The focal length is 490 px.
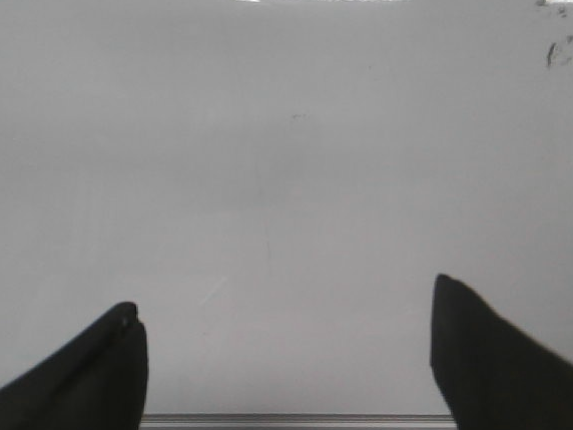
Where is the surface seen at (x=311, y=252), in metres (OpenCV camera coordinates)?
(0.017, 0.026, 0.353)

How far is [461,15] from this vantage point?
29.3 centimetres

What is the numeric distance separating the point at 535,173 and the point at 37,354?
15.22 inches

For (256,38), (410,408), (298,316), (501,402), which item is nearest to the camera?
(501,402)

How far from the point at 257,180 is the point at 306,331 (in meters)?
0.126

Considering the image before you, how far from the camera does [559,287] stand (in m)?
0.365

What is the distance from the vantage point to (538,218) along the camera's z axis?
344mm

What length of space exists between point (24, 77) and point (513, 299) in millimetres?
366

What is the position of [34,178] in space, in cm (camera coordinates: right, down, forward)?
(-16.8, -2.4, 33.0)

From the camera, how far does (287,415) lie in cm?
41.6

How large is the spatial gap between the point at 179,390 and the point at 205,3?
291 millimetres

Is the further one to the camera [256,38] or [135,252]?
[135,252]

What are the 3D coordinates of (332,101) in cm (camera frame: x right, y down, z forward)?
(2.9, -7.2, 31.2)

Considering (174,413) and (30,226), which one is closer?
(30,226)

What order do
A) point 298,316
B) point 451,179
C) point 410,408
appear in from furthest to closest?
point 410,408
point 298,316
point 451,179

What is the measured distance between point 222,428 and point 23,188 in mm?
244

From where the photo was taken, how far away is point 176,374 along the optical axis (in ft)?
1.298

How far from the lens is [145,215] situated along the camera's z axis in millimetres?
341

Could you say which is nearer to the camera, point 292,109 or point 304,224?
point 292,109

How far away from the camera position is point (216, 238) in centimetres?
34.8

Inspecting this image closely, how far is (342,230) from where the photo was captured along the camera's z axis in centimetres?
34.6

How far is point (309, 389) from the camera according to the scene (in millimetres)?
402

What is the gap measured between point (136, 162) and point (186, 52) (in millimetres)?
80
